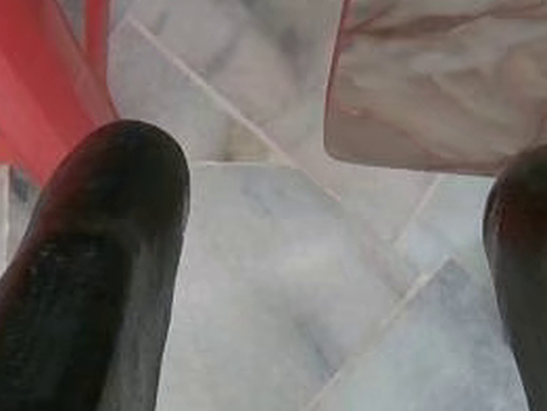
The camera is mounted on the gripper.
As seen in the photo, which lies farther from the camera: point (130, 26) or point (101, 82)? Point (130, 26) is further away.
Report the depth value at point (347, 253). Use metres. Somewhere near 0.712 m.
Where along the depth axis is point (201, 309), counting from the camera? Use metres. 0.696 m or so.
